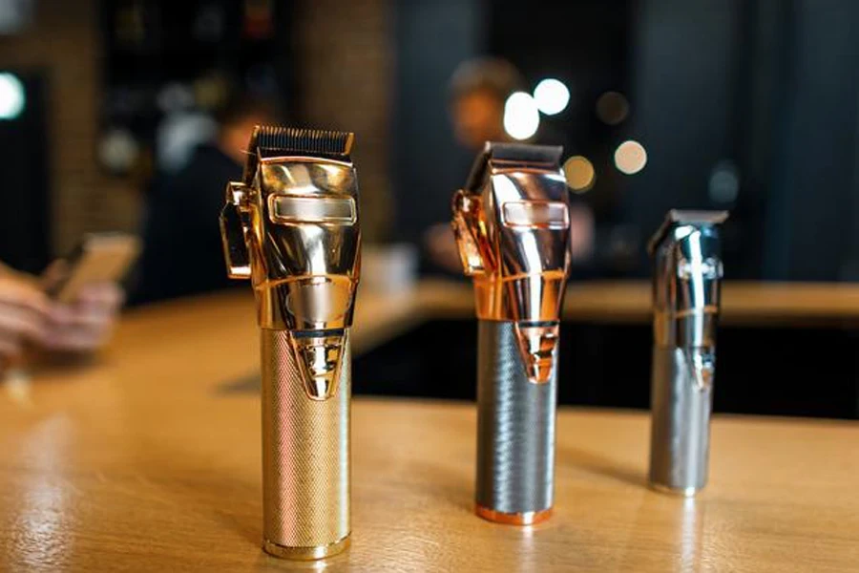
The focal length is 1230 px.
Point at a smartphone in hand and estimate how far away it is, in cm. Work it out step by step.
Location: (91, 265)
Edges: (45, 288), (138, 239)
Size in pixels = √((138 − 45)² + (288 − 239)²) = 105 px
Real size ≈ 11.0 cm
Distance from the camera = focal length × real size ÷ size in pixels = 1230 × 11.0 ÷ 105 = 128.9 cm
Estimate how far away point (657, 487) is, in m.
0.899
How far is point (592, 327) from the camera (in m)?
1.869
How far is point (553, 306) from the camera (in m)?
0.812
